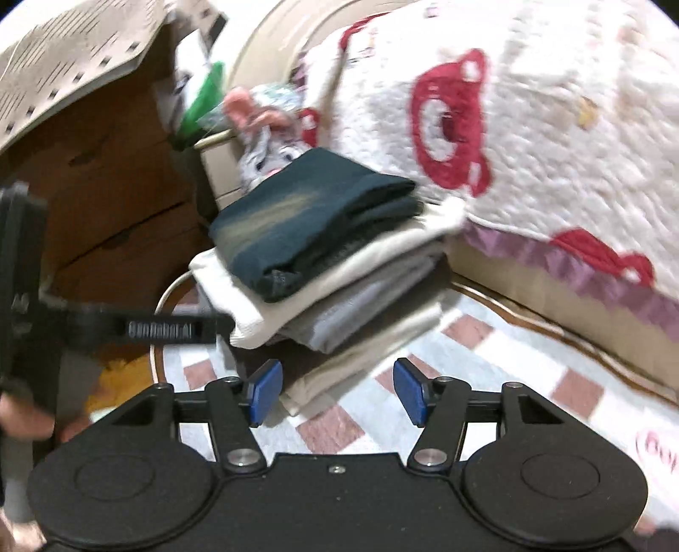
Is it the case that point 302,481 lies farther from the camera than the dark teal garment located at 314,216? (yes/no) no
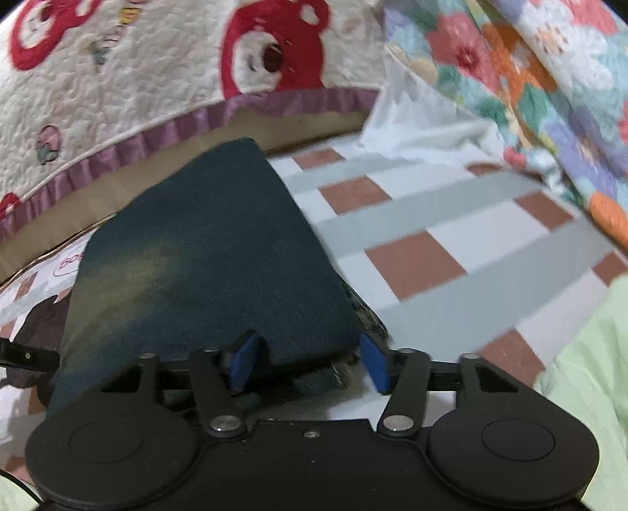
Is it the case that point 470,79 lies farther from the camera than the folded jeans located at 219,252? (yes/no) yes
